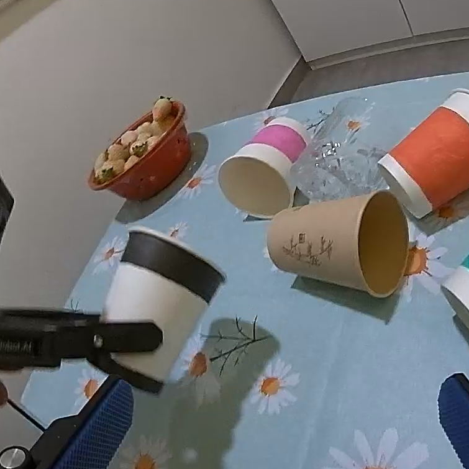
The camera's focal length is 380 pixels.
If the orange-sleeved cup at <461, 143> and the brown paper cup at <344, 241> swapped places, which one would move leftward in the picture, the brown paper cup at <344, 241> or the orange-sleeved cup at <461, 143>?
the orange-sleeved cup
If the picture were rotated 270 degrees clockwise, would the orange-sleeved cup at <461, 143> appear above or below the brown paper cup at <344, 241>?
above
